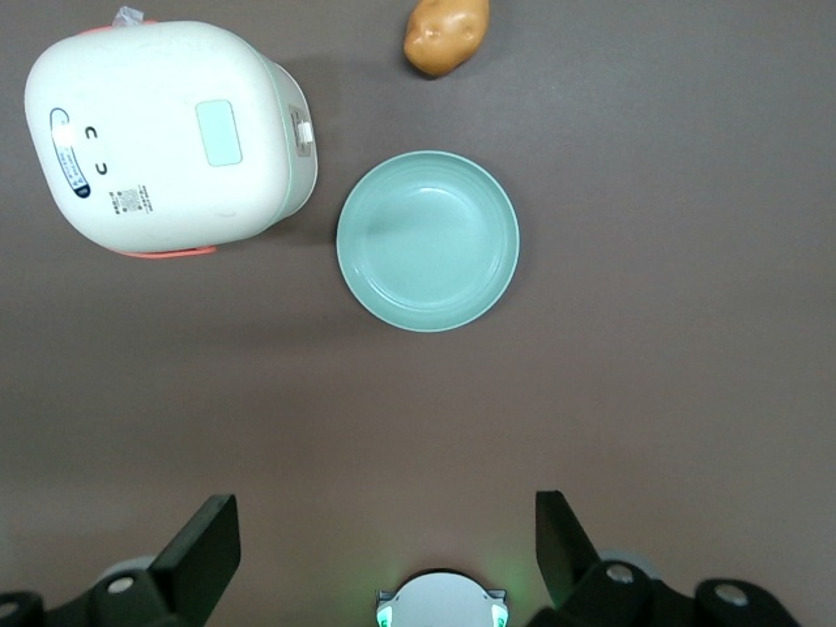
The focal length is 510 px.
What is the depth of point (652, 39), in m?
0.50
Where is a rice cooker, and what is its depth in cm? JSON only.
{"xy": [165, 137], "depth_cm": 36.2}
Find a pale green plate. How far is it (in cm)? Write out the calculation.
Pixel: (429, 241)
Opposite edges: (336, 241), (519, 241)
Size in the image = 519 - 336 = 183 px
Real size ~ 19.9 cm
Depth = focal length * real size / size in the image = 510 * 19.9 / 183 = 55.5 cm
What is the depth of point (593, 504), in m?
0.66
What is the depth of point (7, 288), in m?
0.59
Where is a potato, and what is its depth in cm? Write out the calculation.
Pixel: (444, 34)
Opposite edges: (404, 38), (483, 38)
Size in the image = 483 - 404 = 79 px
Real size ~ 7.5 cm
Depth = focal length * real size / size in the image = 510 * 7.5 / 79 = 48.4 cm
